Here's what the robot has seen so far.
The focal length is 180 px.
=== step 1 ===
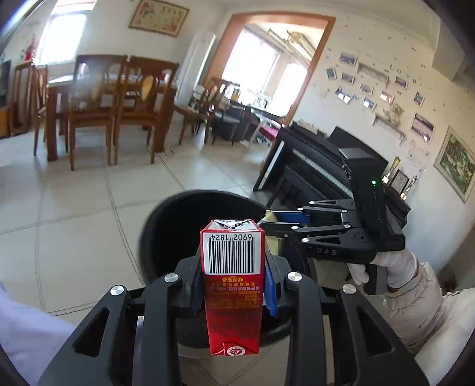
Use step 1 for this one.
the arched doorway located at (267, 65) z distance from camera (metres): 3.50
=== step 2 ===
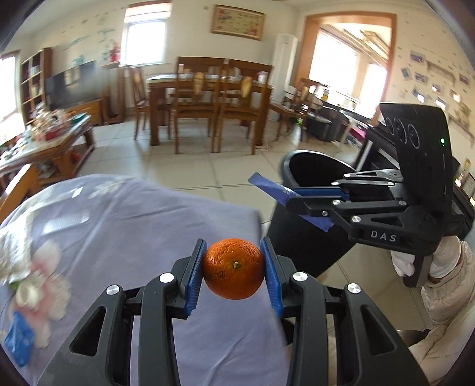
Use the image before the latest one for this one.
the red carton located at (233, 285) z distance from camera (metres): 0.09
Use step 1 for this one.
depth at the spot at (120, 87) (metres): 1.03
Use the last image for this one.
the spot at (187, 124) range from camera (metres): 2.40
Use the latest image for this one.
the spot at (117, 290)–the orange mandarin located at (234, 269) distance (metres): 0.06
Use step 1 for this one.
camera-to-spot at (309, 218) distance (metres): 0.22
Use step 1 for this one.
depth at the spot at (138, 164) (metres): 1.53
